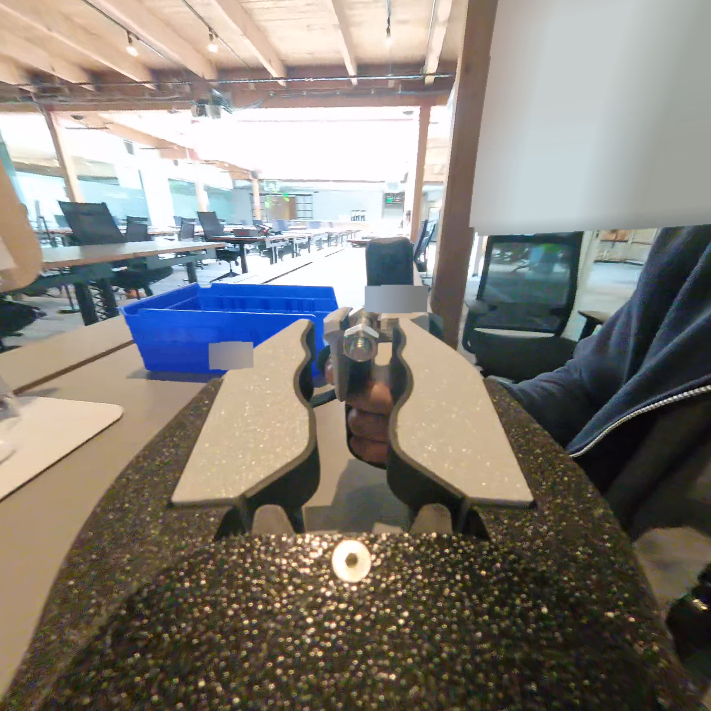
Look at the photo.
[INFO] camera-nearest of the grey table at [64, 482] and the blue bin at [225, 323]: the grey table
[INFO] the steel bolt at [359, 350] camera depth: 15.1 cm
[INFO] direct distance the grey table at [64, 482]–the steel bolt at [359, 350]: 31.4 cm
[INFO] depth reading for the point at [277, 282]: 118.6 cm
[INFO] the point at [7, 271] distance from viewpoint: 34.7 cm
